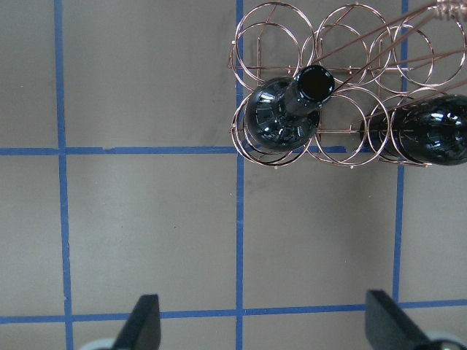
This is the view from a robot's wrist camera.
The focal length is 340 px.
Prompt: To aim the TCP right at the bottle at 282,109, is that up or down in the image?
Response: up

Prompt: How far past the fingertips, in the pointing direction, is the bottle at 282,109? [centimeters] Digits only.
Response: 13.2

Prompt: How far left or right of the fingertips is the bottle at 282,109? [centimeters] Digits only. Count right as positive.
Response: +2.7

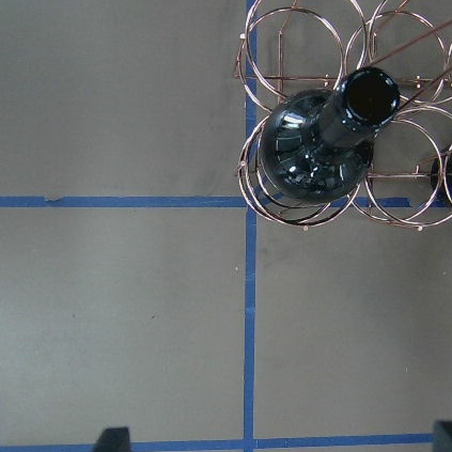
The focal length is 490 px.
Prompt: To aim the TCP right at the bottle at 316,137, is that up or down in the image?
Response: up

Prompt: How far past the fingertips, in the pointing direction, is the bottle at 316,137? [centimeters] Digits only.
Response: 11.9

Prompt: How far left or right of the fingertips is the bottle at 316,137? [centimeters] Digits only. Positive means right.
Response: +2.8

